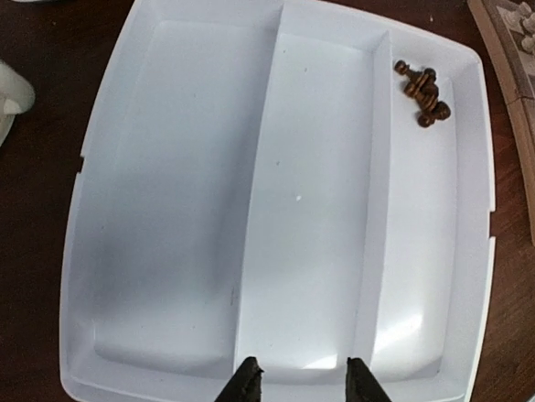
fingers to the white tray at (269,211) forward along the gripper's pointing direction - 11.7cm
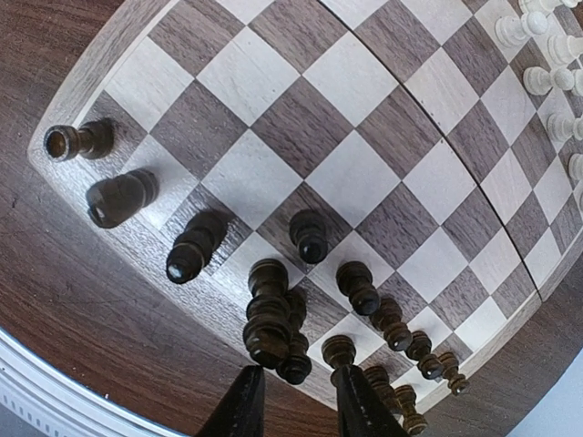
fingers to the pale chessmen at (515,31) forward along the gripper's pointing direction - 6.7cm
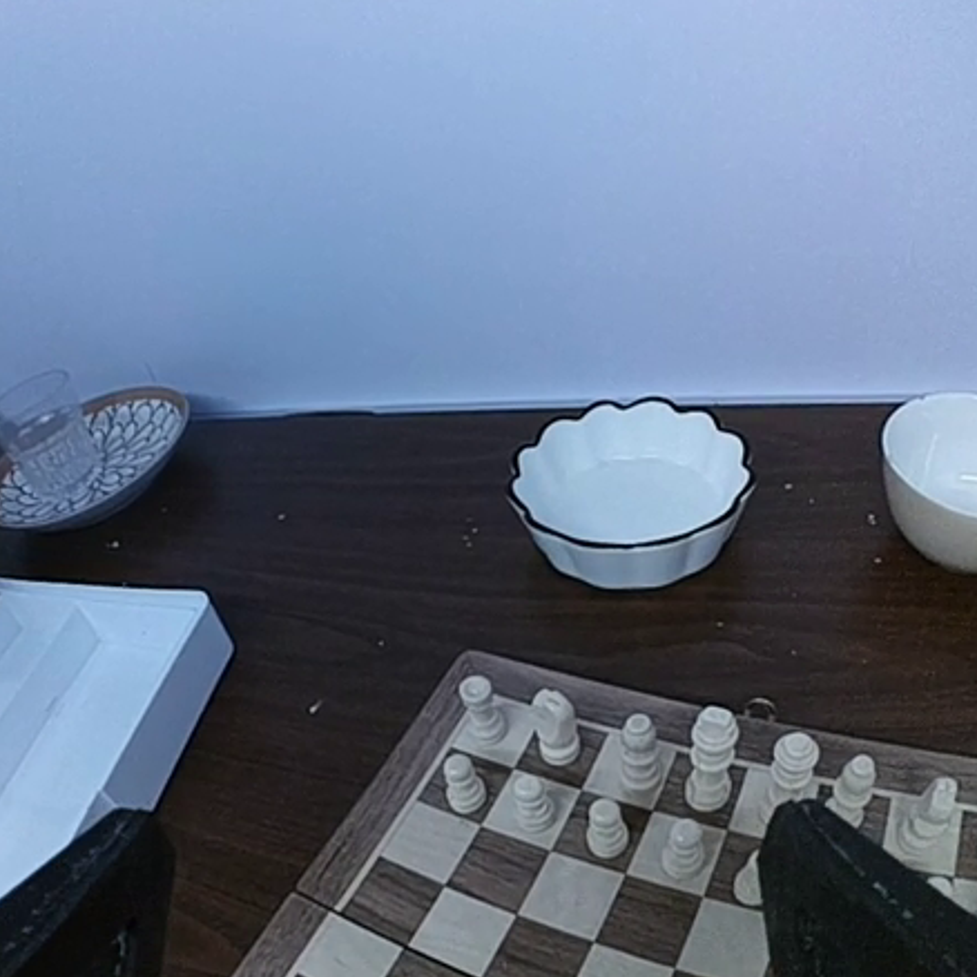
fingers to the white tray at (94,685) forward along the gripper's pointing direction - 25.2cm
